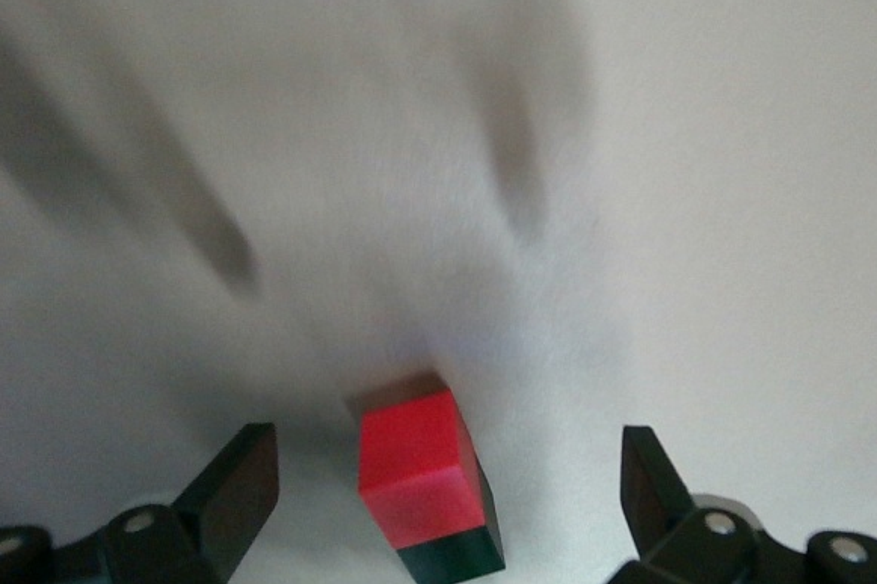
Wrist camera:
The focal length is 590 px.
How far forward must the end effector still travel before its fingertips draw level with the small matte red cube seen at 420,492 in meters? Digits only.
0.017
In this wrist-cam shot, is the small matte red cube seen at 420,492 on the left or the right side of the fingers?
left
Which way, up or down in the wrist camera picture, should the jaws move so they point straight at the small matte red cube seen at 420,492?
down
